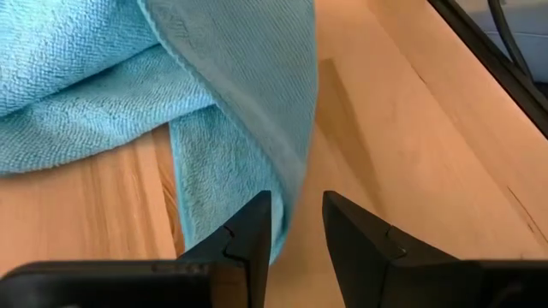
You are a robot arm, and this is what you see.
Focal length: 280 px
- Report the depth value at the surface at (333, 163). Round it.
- 15 centimeters.
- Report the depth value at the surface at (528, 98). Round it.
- 18 centimeters.
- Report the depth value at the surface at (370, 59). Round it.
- 19 centimeters.
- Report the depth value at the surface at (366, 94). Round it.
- 18 centimeters.
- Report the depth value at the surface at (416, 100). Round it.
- 18 centimeters.
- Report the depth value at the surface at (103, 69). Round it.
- 15 centimeters.
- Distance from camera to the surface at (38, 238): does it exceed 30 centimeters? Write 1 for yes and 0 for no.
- 0
